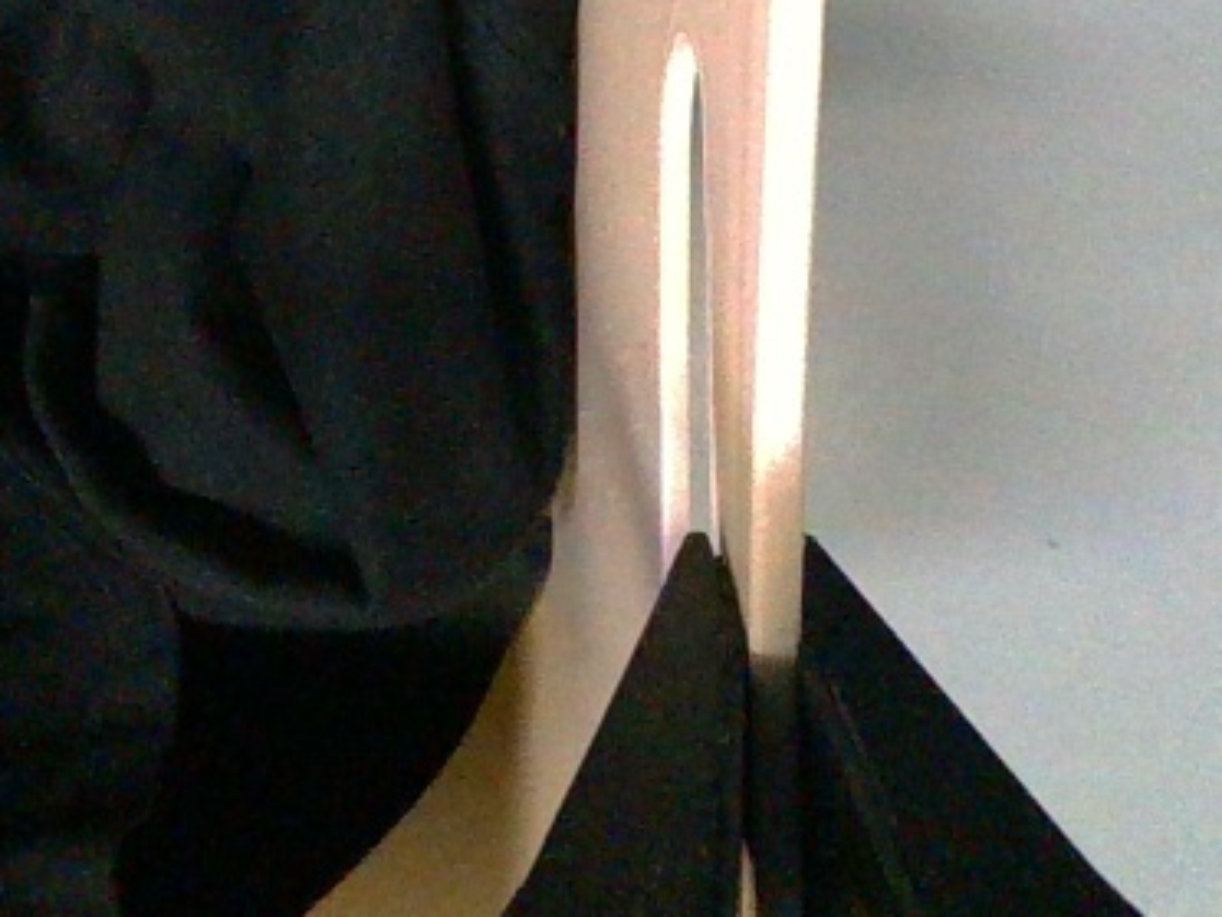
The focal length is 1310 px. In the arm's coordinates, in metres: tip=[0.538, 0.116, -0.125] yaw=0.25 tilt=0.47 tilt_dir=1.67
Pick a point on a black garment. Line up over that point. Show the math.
Black garment: pixel (64, 258)
Spot straight below the gripper: (569, 311)
Gap right in the image ≈ -0.094 m
Gap up in the image ≈ 0.016 m
Image right, in the arm's axes = (cos(yaw), sin(yaw)) = (cos(0.25), sin(0.25)) = (0.969, 0.247)
Image up, in the arm's axes = (-sin(yaw), cos(yaw)) = (-0.247, 0.969)
Move = gap right * image right + gap up * image up = -0.094 * (0.969, 0.247) + 0.016 * (-0.247, 0.969) = (-0.095, -0.008) m
Target = tip + move = (0.538, 0.116) + (-0.095, -0.008) = (0.443, 0.108) m
Distance to move = sqrt((-0.095)^2 + (-0.008)^2) = 0.095 m
Lined up before the move (within 0.02 m)? 0.095 >= 0.02, so no
